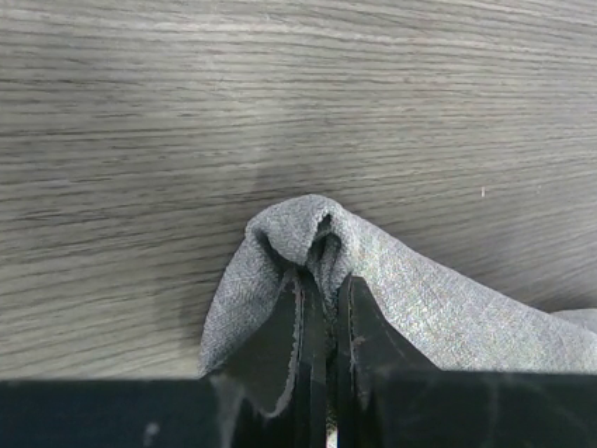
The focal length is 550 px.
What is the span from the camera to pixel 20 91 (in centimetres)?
10.8

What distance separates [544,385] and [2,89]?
0.107 metres

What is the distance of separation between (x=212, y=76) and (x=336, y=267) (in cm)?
5.5

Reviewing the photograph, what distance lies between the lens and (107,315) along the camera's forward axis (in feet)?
0.442

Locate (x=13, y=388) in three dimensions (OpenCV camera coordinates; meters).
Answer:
(-0.017, 0.010, 0.035)

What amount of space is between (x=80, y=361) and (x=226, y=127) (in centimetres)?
6.6

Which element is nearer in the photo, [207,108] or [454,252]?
[207,108]

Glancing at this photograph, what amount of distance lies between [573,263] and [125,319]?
20.6 centimetres

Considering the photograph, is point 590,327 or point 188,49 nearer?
point 188,49

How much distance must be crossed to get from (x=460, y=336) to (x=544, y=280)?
0.095 m

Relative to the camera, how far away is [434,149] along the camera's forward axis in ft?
0.565

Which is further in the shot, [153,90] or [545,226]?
[545,226]

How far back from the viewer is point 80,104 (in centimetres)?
11.4

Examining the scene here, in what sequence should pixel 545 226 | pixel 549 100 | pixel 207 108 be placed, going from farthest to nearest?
pixel 545 226
pixel 549 100
pixel 207 108

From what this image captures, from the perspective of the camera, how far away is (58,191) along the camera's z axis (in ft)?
0.387

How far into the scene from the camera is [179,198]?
0.133 metres

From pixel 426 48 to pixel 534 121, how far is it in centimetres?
6.5

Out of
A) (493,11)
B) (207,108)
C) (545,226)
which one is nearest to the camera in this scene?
(207,108)

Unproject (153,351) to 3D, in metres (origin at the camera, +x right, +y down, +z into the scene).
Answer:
(-0.037, 0.033, 0.146)

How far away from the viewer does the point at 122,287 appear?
0.134 metres

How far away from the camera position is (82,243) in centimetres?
12.5

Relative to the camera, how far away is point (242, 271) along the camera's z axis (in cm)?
14.3

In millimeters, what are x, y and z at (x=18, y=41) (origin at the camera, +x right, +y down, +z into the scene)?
(-51, -34, 104)
